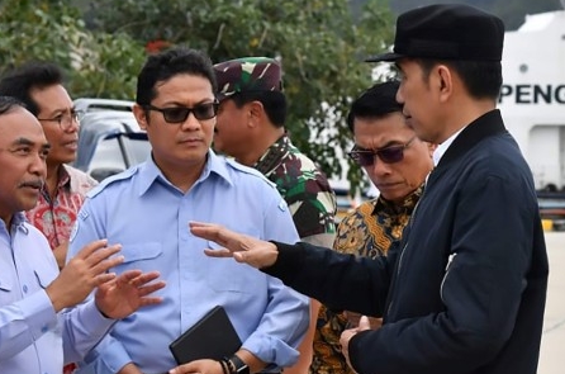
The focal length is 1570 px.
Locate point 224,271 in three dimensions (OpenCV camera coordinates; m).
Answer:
(-0.15, 0.22, 4.09)

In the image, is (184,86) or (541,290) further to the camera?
(184,86)

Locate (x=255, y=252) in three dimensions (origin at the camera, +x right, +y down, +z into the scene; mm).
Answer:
(-63, 153, 3663)

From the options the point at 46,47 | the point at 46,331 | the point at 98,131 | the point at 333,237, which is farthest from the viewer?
the point at 46,47

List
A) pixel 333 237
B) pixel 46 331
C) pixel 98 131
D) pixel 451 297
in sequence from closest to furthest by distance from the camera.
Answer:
pixel 451 297, pixel 46 331, pixel 333 237, pixel 98 131

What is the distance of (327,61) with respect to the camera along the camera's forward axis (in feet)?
71.5

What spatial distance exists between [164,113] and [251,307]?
56cm

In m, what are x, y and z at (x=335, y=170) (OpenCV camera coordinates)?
(0.73, -0.23, 21.80)

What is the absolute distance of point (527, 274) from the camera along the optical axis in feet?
10.9

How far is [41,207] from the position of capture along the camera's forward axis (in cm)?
491

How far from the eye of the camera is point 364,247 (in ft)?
14.2

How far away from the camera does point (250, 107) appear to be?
4.77 m

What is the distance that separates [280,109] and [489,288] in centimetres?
179

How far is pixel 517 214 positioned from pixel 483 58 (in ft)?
1.21

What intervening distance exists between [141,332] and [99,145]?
672 centimetres

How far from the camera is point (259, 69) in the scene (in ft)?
15.8

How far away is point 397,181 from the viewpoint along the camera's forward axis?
14.1ft

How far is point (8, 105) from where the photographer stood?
4114mm

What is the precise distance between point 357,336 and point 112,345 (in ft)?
2.94

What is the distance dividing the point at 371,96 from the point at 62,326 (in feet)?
3.46

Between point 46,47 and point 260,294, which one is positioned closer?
point 260,294

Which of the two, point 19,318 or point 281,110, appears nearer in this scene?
point 19,318

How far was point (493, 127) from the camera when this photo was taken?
132 inches
